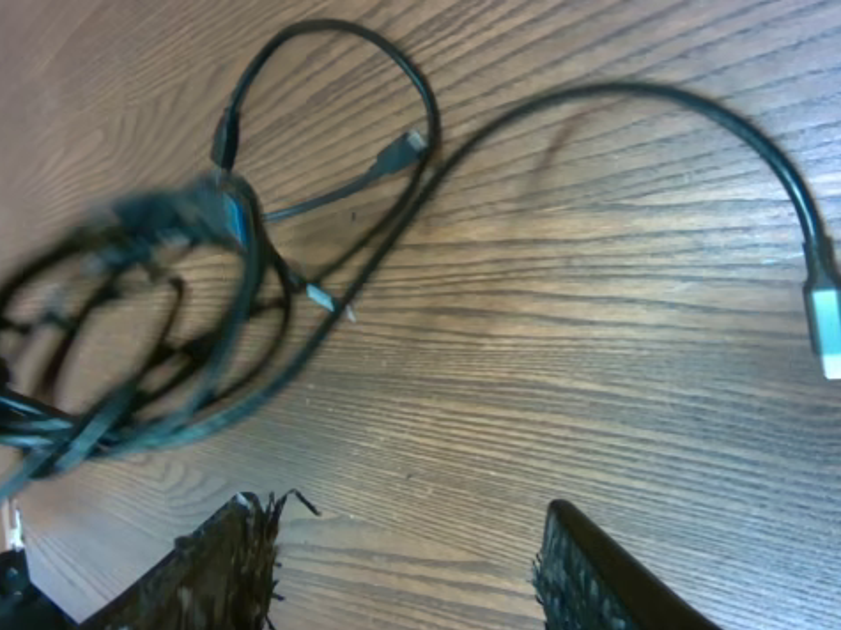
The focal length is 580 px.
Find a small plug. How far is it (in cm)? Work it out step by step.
Pixel: (827, 285)
Edge pixels: (818, 248), (840, 379)
Size in pixels = √((840 - 818)² + (379 - 248)²) = 133 px
Actual size ≈ 4.1 cm
Distance from the camera = focal length · actual size / size in pixels = 580 · 4.1 / 133 = 17.9 cm
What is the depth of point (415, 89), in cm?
26.5
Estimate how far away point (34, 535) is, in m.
0.79
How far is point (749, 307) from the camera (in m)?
0.19
